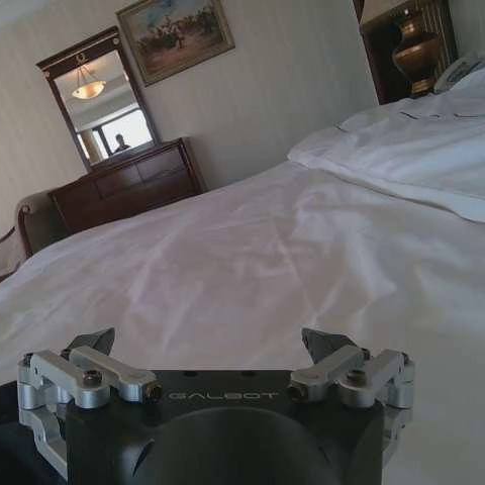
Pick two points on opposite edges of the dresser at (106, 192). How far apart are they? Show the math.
True size ≈ 115.7 cm
Endpoints: (58, 209), (194, 163)
Size in pixels = √((194 − 58)² + (209 − 163)²) = 144 px
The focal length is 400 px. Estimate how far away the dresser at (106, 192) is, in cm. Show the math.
Depth = focal length × true size ÷ size in pixels = 400 × 115.7 ÷ 144 = 321.4 cm
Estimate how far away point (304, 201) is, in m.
0.75
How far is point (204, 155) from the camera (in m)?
3.42
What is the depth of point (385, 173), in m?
0.60
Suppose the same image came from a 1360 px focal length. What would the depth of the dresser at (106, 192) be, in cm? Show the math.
Depth = focal length × true size ÷ size in pixels = 1360 × 115.7 ÷ 144 = 1092.7 cm
